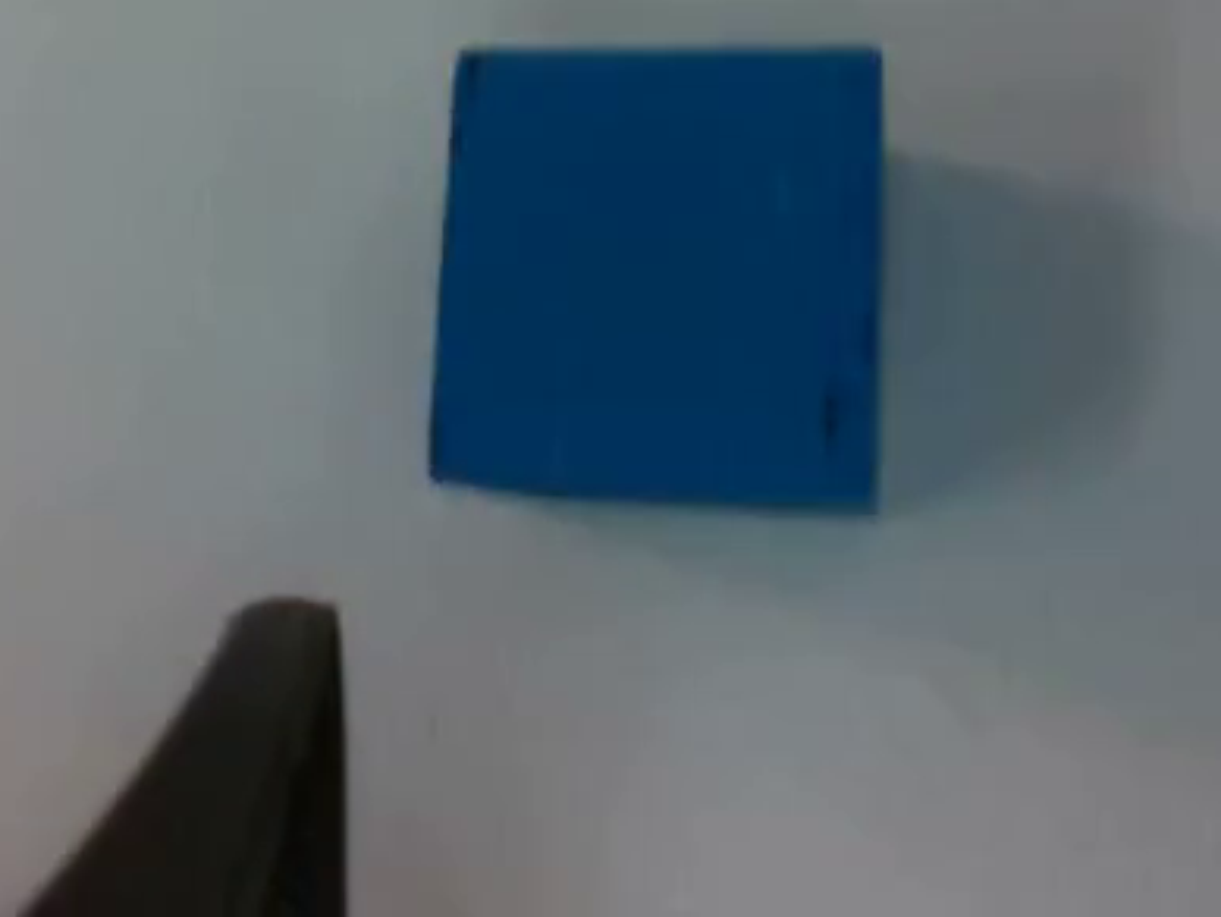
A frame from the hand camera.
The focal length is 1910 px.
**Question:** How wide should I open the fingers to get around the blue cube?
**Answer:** The estimated width of the blue cube is 5.1 cm.

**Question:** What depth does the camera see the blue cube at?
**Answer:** The blue cube lies at roughly 22.1 cm from the camera.

